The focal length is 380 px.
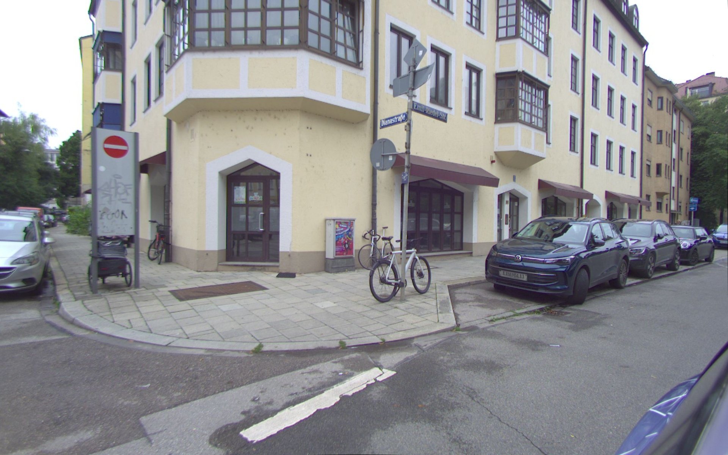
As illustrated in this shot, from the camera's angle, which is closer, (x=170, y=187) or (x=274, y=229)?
(x=274, y=229)

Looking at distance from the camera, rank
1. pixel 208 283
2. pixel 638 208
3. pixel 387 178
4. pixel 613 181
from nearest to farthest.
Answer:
pixel 208 283
pixel 387 178
pixel 613 181
pixel 638 208

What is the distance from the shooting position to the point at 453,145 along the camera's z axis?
43.1ft

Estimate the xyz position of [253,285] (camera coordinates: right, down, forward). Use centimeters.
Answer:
(-215, 122, 768)

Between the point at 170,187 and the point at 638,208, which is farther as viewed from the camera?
the point at 638,208

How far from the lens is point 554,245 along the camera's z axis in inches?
290

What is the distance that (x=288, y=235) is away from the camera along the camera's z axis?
29.9 ft

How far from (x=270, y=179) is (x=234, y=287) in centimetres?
312

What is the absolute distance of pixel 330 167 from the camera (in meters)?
9.70

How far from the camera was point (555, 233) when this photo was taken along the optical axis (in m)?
9.35

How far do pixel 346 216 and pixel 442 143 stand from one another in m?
5.06

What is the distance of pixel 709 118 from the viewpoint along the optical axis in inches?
1800

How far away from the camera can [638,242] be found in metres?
10.7

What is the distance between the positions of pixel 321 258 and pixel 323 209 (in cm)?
121

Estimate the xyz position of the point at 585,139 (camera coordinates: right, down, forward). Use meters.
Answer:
(12.65, -4.48, 21.01)

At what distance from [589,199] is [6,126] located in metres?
83.1

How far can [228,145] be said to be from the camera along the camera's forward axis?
9.22 metres

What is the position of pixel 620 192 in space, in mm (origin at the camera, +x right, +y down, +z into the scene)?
(16703, -1890, 24069)

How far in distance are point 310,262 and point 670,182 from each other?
37.3 meters

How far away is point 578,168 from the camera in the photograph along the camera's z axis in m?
20.6

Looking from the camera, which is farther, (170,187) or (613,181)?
(613,181)

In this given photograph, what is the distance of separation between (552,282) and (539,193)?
1194cm

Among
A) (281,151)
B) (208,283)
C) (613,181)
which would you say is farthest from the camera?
(613,181)
